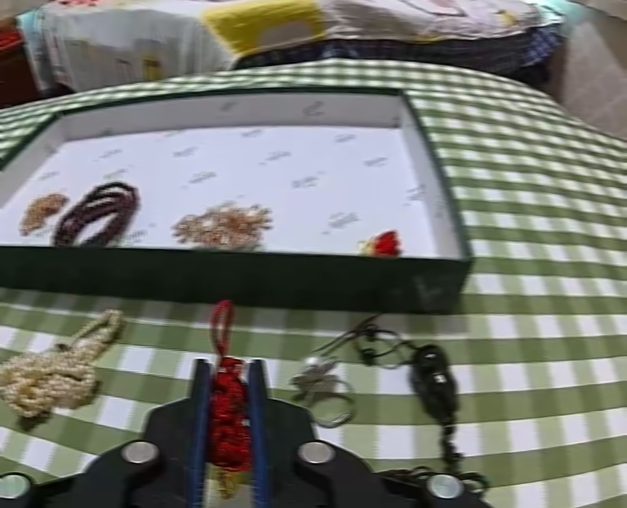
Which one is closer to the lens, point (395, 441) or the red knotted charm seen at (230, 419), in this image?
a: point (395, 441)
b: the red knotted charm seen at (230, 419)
b
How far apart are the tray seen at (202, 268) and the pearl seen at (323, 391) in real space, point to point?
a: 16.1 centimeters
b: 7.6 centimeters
b
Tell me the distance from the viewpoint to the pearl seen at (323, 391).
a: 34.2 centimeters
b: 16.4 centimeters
b
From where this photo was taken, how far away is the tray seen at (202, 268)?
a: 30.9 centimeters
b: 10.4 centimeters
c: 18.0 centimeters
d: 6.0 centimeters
c
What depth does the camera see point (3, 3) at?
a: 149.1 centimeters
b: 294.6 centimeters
a
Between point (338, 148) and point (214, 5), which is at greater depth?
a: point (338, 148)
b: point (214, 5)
b
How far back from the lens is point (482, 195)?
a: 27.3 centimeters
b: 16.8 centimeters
a
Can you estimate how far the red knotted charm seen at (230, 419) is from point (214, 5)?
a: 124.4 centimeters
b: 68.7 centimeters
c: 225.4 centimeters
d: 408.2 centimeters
b
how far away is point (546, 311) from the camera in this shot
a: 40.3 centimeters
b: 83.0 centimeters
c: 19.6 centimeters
c
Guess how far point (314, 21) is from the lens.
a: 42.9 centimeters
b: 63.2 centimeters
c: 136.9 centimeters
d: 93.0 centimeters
b
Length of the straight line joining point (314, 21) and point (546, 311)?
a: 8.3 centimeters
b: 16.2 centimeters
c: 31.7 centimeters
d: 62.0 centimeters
d
